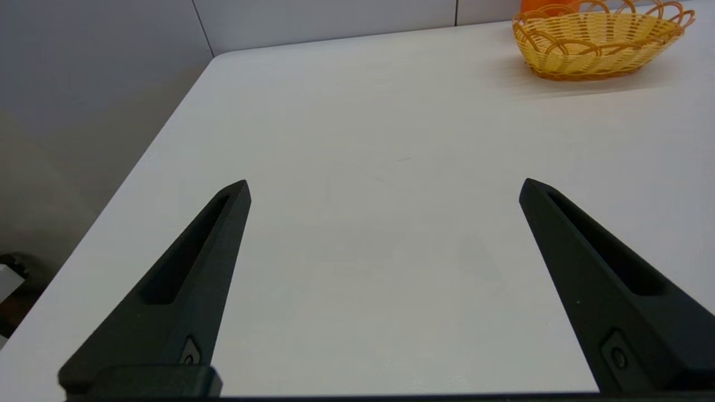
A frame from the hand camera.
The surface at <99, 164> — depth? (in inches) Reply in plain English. The z-distance from the camera to the surface at <99, 164> is 30.2 in.
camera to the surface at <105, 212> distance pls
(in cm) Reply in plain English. The surface at <105, 212> appears at a camera distance of 32.4 cm.
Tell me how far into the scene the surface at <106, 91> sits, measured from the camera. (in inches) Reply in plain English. From the viewpoint of this photo, the surface at <106, 91> is 25.6 in away.
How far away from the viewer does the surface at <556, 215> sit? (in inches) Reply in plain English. The surface at <556, 215> sits 3.9 in from the camera.
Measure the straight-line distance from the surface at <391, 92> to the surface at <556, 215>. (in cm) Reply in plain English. The 3D distance between the surface at <391, 92> and the surface at <556, 215> comes to 36.1 cm.
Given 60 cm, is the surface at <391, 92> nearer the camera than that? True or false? true
